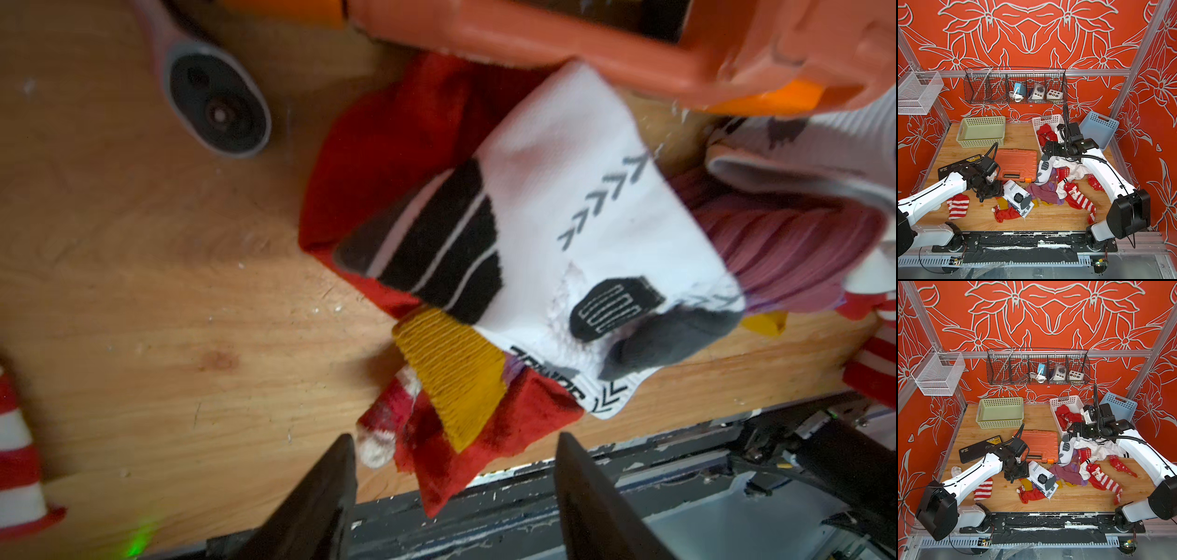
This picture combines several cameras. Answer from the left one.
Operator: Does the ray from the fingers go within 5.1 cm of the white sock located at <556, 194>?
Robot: no
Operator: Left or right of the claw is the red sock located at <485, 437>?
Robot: right
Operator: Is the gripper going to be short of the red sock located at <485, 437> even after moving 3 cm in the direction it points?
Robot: yes
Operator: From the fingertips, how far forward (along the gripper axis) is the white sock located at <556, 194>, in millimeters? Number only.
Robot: 47
